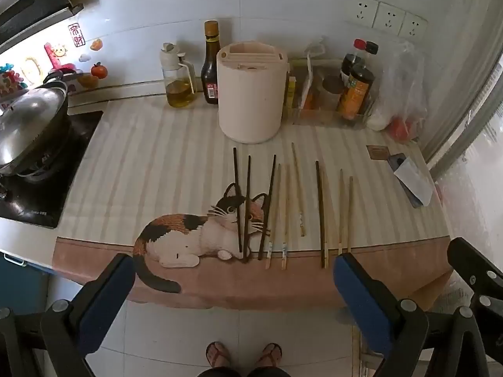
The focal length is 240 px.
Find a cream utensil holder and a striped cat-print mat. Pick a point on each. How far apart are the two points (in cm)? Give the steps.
Cream utensil holder: at (251, 95), depth: about 43.1 cm
Striped cat-print mat: at (138, 162), depth: about 52.7 cm
Gap in the image plane: about 28.3 cm
Depth gap = 52.7 - 43.1 = 9.6 cm
Straight-line distance = sqrt(gap in the image plane^2 + depth gap^2) = sqrt(28.3^2 + 9.6^2) = 29.9 cm
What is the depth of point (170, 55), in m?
0.49
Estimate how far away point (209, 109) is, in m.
0.61
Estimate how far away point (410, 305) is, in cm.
6.5
